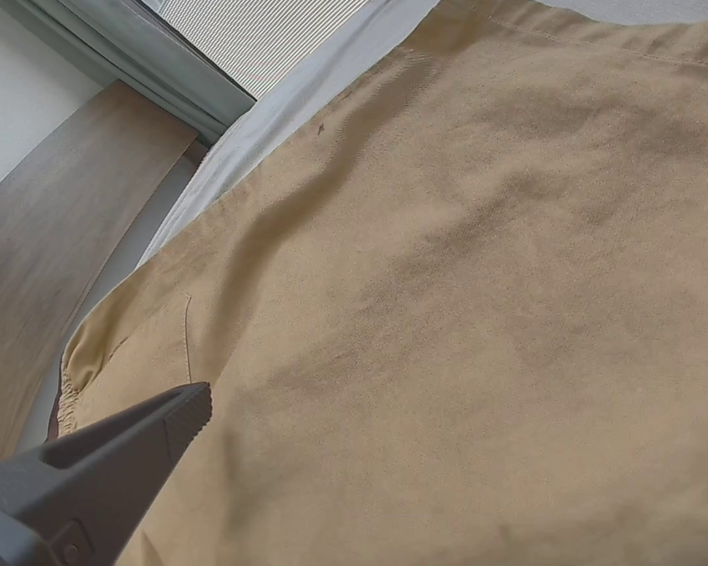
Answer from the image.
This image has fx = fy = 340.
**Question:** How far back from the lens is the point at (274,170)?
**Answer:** Around 198mm.

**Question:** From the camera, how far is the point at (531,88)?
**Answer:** Around 99mm.

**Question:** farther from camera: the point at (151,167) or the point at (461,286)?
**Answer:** The point at (151,167).

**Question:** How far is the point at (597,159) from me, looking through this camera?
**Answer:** Around 73mm.

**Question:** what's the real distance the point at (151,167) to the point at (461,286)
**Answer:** Around 1207mm.

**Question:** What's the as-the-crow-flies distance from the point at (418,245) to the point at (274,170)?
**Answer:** Around 132mm.

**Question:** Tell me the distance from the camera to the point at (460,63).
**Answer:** Around 144mm.

